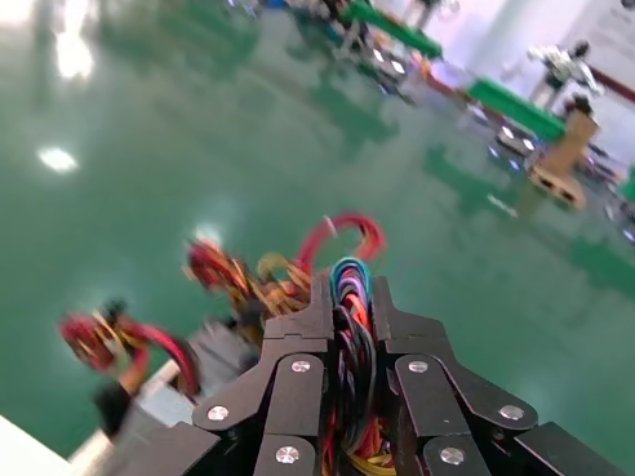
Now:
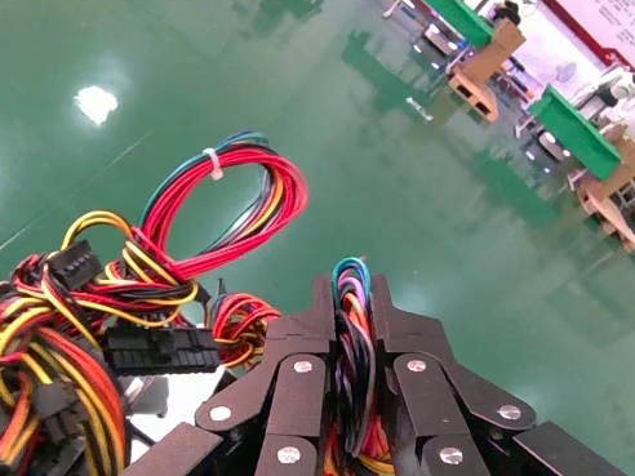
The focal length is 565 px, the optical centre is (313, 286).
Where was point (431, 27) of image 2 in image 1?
[504, 130]
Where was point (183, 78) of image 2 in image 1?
[285, 208]
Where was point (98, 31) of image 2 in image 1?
[214, 181]
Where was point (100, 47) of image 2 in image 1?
[216, 193]
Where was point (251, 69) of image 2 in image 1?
[342, 192]
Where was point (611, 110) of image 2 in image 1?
out of view
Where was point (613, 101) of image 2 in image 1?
out of view
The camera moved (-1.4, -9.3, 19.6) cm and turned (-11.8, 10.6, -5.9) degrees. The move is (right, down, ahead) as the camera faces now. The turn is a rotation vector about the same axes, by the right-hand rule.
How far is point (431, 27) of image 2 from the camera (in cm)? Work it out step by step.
Match in image 1: (504, 130)
Lens distortion: small
Corrected for the turn = (504, 130) rotated by (11.8, -10.6, 5.9) degrees = (424, 23)
Disparity in x = 424 - 431 = -7 px, too small to triangulate
Depth ≈ 535.2 cm
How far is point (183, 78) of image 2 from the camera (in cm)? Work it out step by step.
Match in image 1: (285, 208)
Lens distortion: small
Corrected for the turn = (285, 208) rotated by (11.8, -10.6, 5.9) degrees = (189, 72)
Disparity in x = 189 - 183 = 6 px, too small to triangulate
Depth ≈ 242.3 cm
